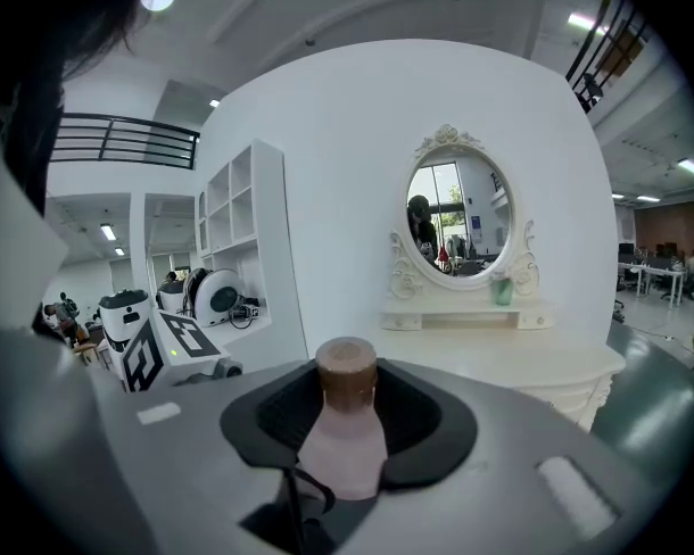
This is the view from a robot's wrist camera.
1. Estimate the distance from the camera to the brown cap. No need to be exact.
0.09 m.
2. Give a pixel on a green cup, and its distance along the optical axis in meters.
[503, 288], 0.50 m
